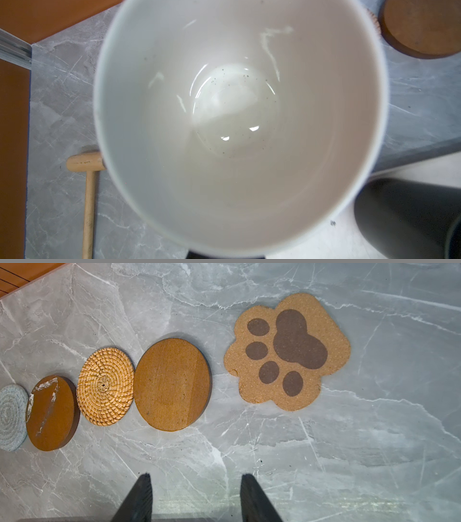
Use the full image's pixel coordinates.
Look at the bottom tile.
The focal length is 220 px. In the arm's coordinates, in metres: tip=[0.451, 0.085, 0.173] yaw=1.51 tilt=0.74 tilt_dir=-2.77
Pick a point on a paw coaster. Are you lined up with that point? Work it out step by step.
Paw coaster: pixel (287, 352)
Going straight down, the gripper lands at: (252, 440)
Offset right in the picture ≈ 0.041 m
Offset up in the picture ≈ 0.089 m
Picture right, in the arm's axes = (cos(yaw), sin(yaw)) = (cos(1.51), sin(1.51)) = (0.061, 0.998)
Picture up, in the arm's axes = (-sin(yaw), cos(yaw)) = (-0.998, 0.061)
Move = offset right × picture right + offset up × picture up = 0.041 × (0.061, 0.998) + 0.089 × (-0.998, 0.061) = (-0.086, 0.046) m
Goal = tip + move = (0.451, 0.085) + (-0.086, 0.046) = (0.365, 0.131) m
Distance to move = √((-0.086)² + 0.046²) = 0.098 m
Lined up (within 0.02 m)? 0.098 ≥ 0.02, so no
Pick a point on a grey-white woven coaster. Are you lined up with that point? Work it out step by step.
Grey-white woven coaster: pixel (9, 421)
Going straight down, the gripper lands at: (252, 440)
Offset right in the picture ≈ -0.419 m
Offset up in the picture ≈ 0.009 m
Picture right, in the arm's axes = (cos(yaw), sin(yaw)) = (cos(1.51), sin(1.51)) = (0.061, 0.998)
Picture up, in the arm's axes = (-sin(yaw), cos(yaw)) = (-0.998, 0.061)
Move = offset right × picture right + offset up × picture up = -0.419 × (0.061, 0.998) + 0.009 × (-0.998, 0.061) = (-0.035, -0.418) m
Goal = tip + move = (0.451, 0.085) + (-0.035, -0.418) = (0.416, -0.333) m
Distance to move = √((-0.035)² + (-0.418)²) = 0.419 m
Lined up (within 0.02 m)? 0.419 ≥ 0.02, so no
